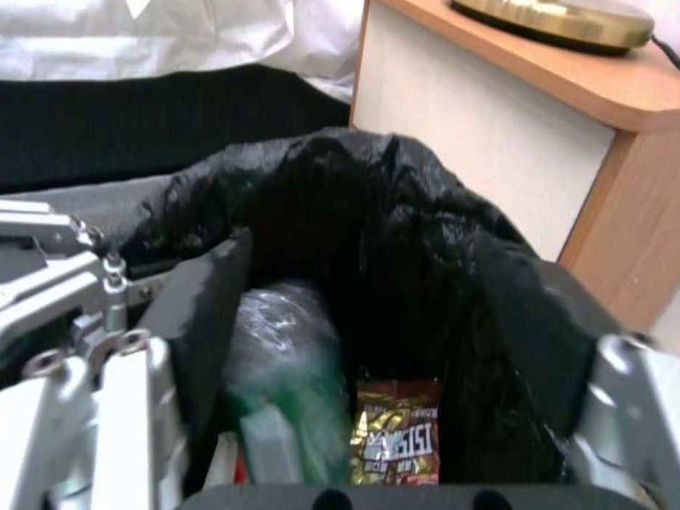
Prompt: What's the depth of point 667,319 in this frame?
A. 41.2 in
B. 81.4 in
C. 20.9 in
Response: C.

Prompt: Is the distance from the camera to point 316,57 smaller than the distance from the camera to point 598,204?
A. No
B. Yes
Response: A.

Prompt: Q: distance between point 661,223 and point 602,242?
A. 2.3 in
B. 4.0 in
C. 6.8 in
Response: B.

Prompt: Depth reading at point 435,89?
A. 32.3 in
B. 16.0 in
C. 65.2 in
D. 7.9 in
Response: B.

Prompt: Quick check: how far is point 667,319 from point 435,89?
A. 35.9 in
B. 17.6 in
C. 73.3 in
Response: B.

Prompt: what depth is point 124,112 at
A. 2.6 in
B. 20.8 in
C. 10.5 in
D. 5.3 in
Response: B.

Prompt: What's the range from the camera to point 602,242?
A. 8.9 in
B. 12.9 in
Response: B.

